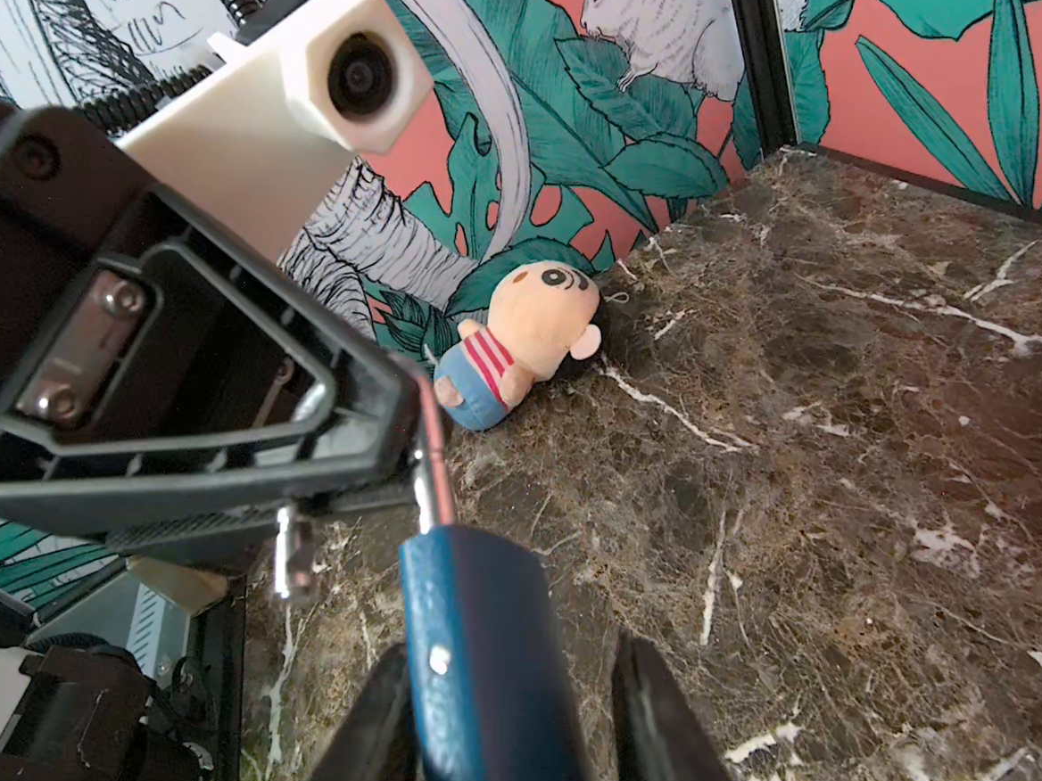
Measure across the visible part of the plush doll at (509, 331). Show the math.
Physical size ~ 7.9 cm
Opposite edges: (490, 304), (543, 379)
Size in pixels = sqrt((543 - 490)**2 + (379 - 304)**2) = 92 px
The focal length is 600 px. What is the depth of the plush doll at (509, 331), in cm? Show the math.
Distance = focal length * physical size / size in pixels = 600 * 7.9 / 92 = 51.5 cm
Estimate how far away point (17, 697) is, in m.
0.34
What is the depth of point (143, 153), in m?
0.14
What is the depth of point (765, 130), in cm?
71.7
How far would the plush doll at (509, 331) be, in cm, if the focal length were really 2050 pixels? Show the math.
Distance = focal length * physical size / size in pixels = 2050 * 7.9 / 92 = 176.0 cm
